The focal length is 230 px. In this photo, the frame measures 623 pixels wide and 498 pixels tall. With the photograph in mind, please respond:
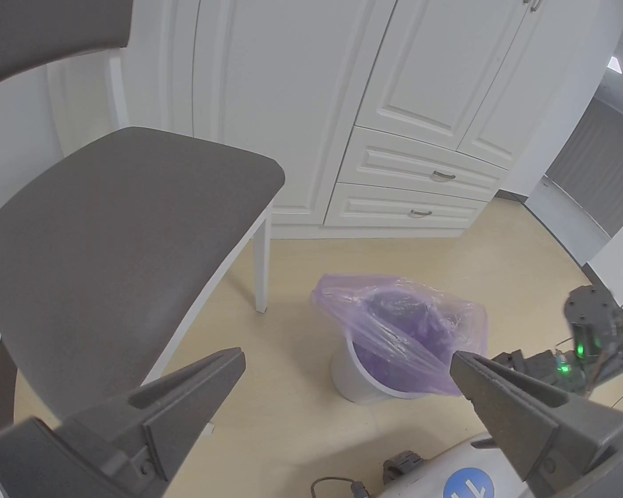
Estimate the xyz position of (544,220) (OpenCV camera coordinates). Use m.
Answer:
(2.502, -0.297, 1.691)

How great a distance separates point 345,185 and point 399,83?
0.337 meters

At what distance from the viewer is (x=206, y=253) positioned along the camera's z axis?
20.8 cm

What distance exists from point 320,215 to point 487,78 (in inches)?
27.74

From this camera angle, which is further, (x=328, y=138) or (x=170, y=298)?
(x=328, y=138)

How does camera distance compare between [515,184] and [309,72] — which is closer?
[309,72]

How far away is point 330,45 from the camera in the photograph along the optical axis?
1.294 feet

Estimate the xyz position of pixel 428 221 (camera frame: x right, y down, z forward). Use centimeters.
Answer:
(50.2, -12.0, 90.8)

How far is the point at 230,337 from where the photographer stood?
1.886ft

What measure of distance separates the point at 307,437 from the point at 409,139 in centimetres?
83.4

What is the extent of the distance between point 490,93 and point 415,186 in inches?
16.15

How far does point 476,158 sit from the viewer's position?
2.242 feet

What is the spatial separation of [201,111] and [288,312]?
56.6 centimetres

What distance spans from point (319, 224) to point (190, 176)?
1.857ft

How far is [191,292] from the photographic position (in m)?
0.187

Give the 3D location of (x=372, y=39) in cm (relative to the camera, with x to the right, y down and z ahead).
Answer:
(11.9, -47.3, 38.7)

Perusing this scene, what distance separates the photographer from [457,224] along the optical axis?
96.8 cm

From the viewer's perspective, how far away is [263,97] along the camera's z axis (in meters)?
0.467

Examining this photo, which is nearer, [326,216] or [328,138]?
[328,138]

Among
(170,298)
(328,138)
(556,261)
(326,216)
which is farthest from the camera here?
(556,261)

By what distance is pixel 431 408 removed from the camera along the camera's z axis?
49.6cm

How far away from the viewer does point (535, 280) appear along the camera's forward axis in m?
0.966

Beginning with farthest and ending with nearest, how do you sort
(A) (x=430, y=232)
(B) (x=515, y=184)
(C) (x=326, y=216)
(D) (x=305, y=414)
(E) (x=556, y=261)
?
1. (B) (x=515, y=184)
2. (E) (x=556, y=261)
3. (A) (x=430, y=232)
4. (C) (x=326, y=216)
5. (D) (x=305, y=414)
